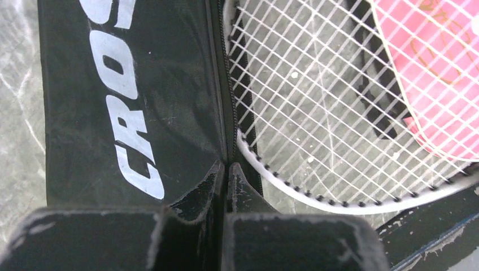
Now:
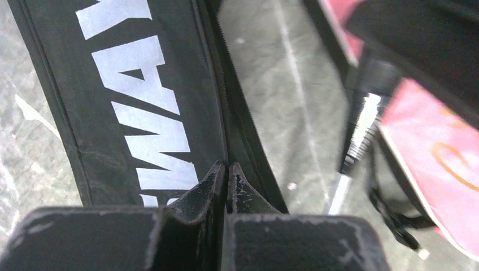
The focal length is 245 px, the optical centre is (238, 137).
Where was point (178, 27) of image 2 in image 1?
out of view
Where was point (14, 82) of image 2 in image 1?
out of view
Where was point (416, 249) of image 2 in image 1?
[395, 137]
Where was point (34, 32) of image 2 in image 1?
out of view
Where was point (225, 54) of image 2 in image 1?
out of view
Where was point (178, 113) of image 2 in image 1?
out of view
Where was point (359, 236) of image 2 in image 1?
on the gripper
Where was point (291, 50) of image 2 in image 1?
out of view
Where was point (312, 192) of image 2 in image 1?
[310, 84]
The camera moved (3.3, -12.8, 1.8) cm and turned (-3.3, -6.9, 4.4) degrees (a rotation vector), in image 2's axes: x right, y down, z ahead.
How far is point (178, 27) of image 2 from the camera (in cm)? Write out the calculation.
Same point in image 1: out of view, so can't triangulate
Depth: about 17.4 cm
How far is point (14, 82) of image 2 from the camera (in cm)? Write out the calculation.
Same point in image 1: out of view, so can't triangulate
Depth: about 18.8 cm
